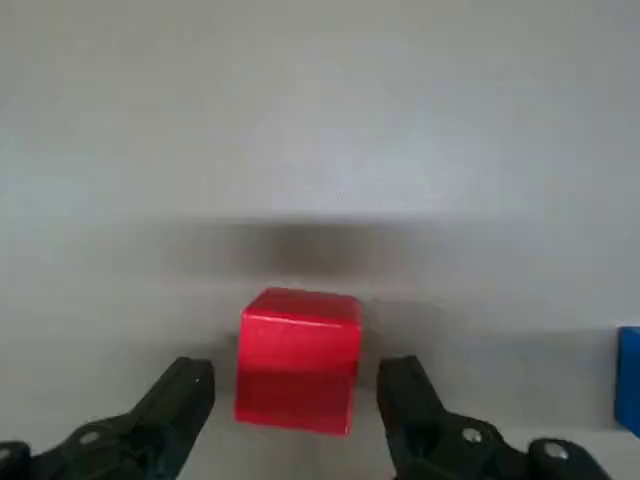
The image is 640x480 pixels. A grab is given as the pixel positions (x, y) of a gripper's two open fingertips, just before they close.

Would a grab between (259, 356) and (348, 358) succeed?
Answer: No

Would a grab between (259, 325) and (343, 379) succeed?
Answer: No

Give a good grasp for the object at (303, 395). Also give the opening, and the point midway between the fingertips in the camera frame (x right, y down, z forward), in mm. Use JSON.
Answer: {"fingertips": [[230, 338], [377, 356]], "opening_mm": 71, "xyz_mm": [-10, 49, 185]}

